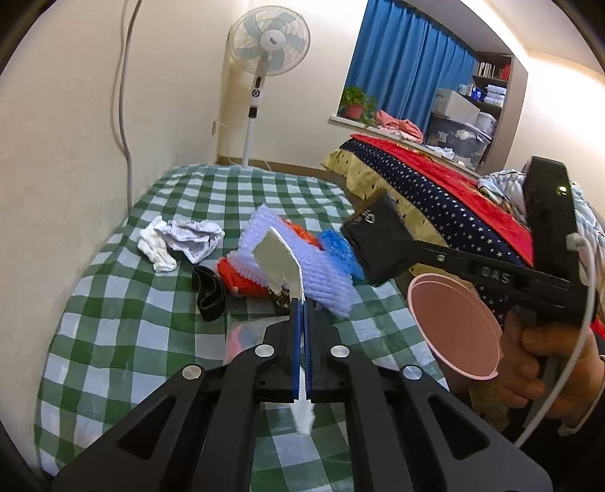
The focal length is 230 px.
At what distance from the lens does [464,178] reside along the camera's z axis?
1022 mm

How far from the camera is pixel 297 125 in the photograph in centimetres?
145.6

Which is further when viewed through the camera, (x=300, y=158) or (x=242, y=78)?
(x=300, y=158)

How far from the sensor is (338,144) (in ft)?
5.267

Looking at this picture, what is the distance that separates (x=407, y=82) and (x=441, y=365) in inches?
103.15

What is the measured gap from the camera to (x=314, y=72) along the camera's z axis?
1.232 m

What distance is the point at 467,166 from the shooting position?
1913 millimetres

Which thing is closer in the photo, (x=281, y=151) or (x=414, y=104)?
(x=281, y=151)

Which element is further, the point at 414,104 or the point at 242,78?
the point at 414,104

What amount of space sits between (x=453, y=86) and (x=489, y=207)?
2.634 meters

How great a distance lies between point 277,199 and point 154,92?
0.376 metres

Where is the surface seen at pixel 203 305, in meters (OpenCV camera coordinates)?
(-0.105, 0.061, 0.225)

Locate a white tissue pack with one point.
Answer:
[282,263]

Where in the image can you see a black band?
(208,291)

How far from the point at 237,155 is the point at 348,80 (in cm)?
134.4

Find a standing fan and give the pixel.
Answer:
(270, 42)

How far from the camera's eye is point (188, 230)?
0.315 meters

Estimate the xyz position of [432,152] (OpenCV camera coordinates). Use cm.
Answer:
(115.0, -84.7, 172.5)

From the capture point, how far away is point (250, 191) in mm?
518

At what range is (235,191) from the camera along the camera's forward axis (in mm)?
503
